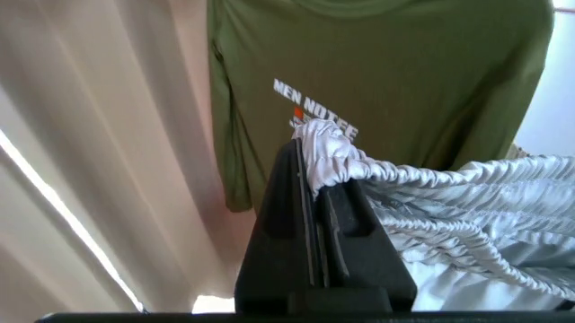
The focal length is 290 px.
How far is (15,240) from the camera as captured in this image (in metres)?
0.51

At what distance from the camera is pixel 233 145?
0.51 m

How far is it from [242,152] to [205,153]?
113 mm

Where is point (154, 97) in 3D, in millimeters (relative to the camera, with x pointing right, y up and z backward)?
(-191, 100, -439)

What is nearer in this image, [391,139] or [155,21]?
[391,139]

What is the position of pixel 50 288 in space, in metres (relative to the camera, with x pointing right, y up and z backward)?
(-0.489, -0.266, -0.620)

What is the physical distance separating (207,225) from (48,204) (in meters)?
0.29

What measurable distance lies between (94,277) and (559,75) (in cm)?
146.0

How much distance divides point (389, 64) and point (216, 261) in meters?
0.65

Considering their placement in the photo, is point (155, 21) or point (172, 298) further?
point (172, 298)

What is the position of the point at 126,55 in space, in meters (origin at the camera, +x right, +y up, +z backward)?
(-0.209, 0.147, -0.392)

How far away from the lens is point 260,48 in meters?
0.35

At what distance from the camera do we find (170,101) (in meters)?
0.47

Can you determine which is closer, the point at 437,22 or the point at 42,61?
the point at 437,22

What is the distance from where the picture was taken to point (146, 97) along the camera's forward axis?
43.3 cm

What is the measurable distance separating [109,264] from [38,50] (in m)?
0.41

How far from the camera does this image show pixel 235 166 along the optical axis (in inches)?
21.34

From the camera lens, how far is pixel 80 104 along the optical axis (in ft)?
1.44

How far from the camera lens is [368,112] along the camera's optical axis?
320 millimetres

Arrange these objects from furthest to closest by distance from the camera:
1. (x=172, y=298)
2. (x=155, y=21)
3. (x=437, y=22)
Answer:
1. (x=172, y=298)
2. (x=155, y=21)
3. (x=437, y=22)

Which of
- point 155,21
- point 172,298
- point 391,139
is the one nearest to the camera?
point 391,139

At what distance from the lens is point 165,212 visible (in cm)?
61.8

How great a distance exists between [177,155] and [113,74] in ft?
0.53
